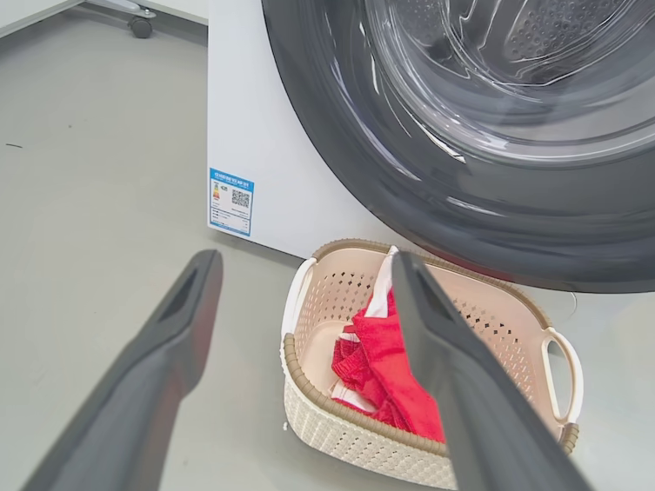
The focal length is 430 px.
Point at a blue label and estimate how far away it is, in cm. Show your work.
Pixel: (229, 202)
Opposite edges: (208, 201), (252, 204)
Size in pixels = √((252 − 208)² + (204 − 201)²) = 44 px
Actual size ≈ 6.3 cm
Depth = focal length × actual size / size in pixels = 430 × 6.3 / 44 = 61.6 cm
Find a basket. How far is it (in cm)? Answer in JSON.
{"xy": [349, 428], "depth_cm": 35.2}
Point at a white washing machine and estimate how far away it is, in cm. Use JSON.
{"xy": [253, 107], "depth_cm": 47.9}
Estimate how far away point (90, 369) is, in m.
0.45
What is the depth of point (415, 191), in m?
0.38
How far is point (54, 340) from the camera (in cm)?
46.6
